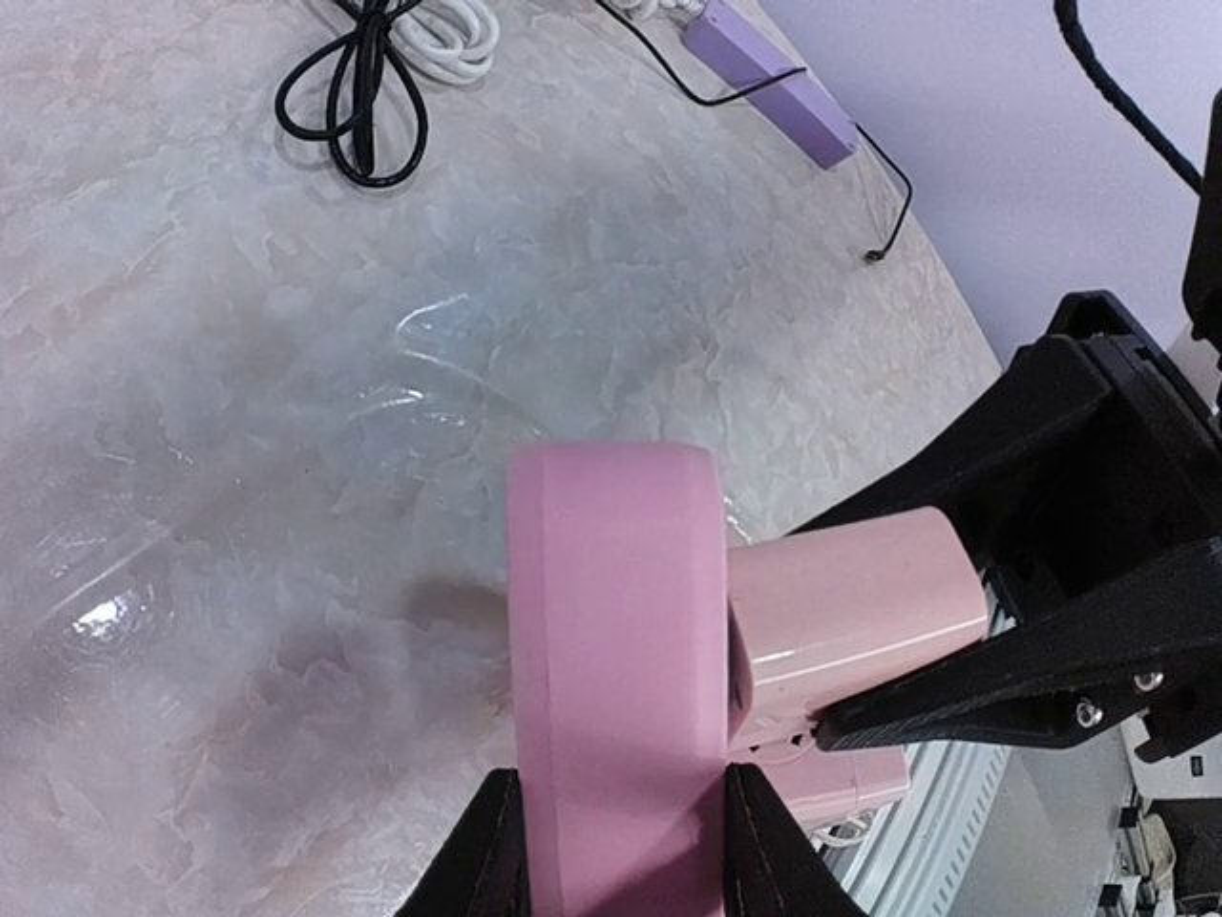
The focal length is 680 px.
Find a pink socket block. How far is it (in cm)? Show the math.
Location: (617, 530)
Endpoints: (515, 683), (727, 679)
Apparent span = sqrt((727 - 515)^2 + (683 - 679)^2) = 212 px
Physical span ≈ 2.8 cm
Depth = focal length * physical span / apparent span = 680 * 2.8 / 212 = 9.0 cm
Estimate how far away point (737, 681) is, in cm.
9.0
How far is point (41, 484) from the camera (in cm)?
15.6
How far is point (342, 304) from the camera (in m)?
0.23
